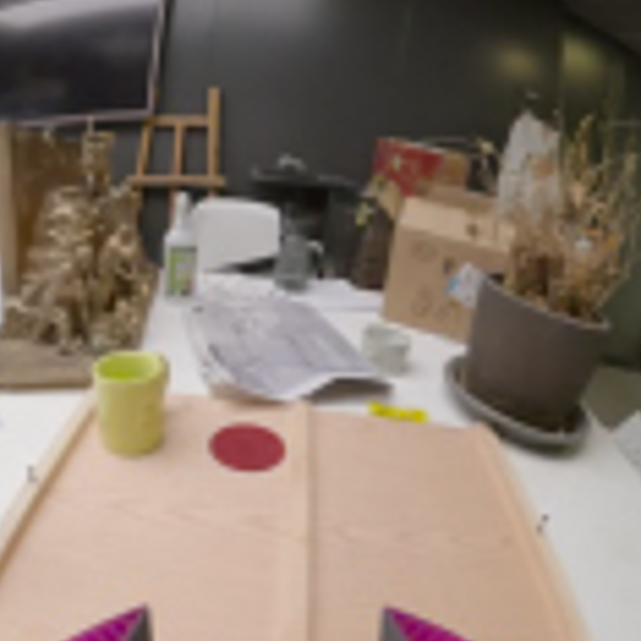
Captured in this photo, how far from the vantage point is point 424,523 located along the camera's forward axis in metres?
0.469

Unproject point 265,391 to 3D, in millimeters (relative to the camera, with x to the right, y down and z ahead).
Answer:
(-75, 96, 648)

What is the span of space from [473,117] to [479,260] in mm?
1995

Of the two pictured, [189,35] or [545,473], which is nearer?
[545,473]

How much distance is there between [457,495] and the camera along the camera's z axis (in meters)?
0.520

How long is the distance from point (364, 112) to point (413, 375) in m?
2.058

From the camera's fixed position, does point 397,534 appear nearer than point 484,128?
Yes

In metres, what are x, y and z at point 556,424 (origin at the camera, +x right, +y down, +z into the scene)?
(0.375, 0.142, 0.678)

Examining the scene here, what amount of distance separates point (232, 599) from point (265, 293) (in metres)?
0.788

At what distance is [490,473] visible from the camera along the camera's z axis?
0.571m

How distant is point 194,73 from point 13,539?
250.0 centimetres

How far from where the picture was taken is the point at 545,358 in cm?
61.9

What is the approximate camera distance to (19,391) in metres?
0.579

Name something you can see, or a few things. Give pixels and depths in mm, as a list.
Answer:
- tan rectangular cloth mat (249, 561): 383 mm
- dark red round disc (249, 446): 546 mm
- yellow-green plastic cup (134, 397): 468 mm

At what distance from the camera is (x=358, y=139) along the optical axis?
8.181ft

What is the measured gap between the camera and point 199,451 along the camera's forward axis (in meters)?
0.520

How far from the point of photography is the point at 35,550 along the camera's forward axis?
0.339 metres

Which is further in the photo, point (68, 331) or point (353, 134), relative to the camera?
point (353, 134)
